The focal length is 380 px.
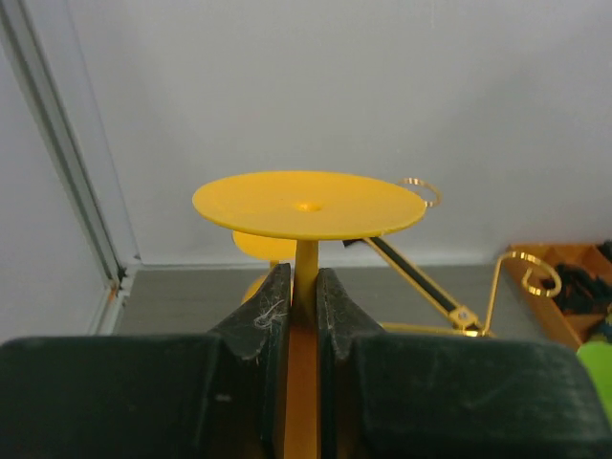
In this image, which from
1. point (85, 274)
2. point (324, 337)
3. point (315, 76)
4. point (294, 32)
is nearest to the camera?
point (324, 337)

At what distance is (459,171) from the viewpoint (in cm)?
62.4

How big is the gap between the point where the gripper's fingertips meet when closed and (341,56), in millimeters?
420

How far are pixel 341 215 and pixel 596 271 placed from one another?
82.7cm

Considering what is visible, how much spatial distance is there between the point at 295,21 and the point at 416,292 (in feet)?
1.568

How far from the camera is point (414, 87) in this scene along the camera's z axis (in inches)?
20.60

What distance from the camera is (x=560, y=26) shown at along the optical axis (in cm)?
48.5

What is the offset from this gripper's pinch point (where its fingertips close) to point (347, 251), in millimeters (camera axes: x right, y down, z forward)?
(82, 21, 569)

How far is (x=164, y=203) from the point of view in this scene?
2.009ft

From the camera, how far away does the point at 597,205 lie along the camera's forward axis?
70.1 cm

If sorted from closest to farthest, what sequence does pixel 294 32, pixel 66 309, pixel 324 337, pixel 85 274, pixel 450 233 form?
pixel 324 337 < pixel 294 32 < pixel 66 309 < pixel 85 274 < pixel 450 233

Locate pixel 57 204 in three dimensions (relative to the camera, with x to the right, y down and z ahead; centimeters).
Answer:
(-35.1, -3.8, 52.4)

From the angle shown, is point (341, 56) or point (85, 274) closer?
point (341, 56)

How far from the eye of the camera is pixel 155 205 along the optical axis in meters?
0.614

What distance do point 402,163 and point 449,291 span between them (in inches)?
10.08

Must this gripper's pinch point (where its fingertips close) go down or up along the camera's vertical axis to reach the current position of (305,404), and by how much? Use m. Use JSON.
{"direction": "down", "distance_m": 0.038}

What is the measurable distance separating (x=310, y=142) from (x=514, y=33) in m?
0.307

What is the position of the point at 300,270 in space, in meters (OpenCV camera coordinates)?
(-0.002, 0.013, 0.122)

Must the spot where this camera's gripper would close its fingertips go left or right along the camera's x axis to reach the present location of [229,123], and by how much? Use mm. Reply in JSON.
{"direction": "left", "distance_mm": 108}

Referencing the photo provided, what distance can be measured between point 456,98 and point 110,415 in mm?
598

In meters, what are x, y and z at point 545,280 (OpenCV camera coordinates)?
(0.417, 0.087, 0.646)

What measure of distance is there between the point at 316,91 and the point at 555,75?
34.3 cm

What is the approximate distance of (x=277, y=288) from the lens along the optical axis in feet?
0.384

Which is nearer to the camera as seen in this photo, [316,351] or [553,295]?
[316,351]

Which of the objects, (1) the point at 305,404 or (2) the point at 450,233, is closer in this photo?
(1) the point at 305,404

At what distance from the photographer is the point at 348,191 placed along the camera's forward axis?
0.428ft

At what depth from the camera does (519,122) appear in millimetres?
574
